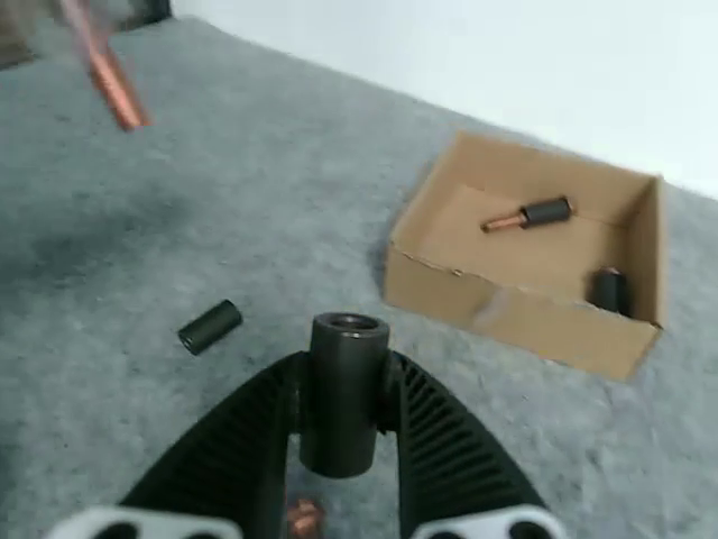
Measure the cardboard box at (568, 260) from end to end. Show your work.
Real size ≈ 14.9 cm
Endpoints: (401, 219), (663, 284)
Apparent size = √((663 - 401)² + (284 - 219)²) = 270 px
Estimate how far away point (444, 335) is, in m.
0.308
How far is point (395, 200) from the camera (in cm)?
40.6
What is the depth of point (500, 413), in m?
0.271
